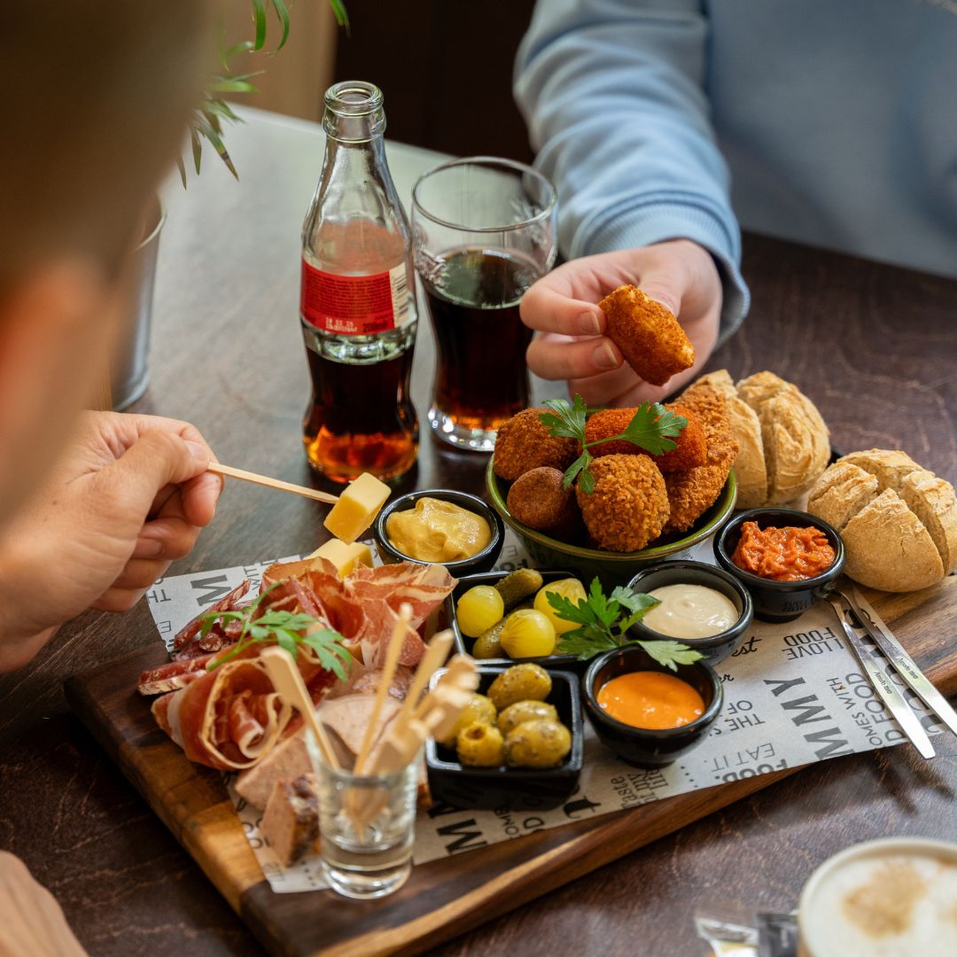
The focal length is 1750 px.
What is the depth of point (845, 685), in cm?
76.7
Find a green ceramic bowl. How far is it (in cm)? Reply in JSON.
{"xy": [602, 558], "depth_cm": 78.2}
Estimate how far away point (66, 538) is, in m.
0.703
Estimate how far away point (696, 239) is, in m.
0.960
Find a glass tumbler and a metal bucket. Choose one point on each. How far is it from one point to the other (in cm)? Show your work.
Glass tumbler: at (481, 288), depth: about 87.4 cm
Metal bucket: at (136, 325), depth: about 88.9 cm
Difference in the image plane: about 17.6 cm
Depth difference = 88.9 - 87.4 = 1.5 cm
Total distance = sqrt(difference in the image plane^2 + depth difference^2) = sqrt(17.6^2 + 1.5^2) = 17.7 cm
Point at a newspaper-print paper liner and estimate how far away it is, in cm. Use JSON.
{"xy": [745, 738], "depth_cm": 73.8}
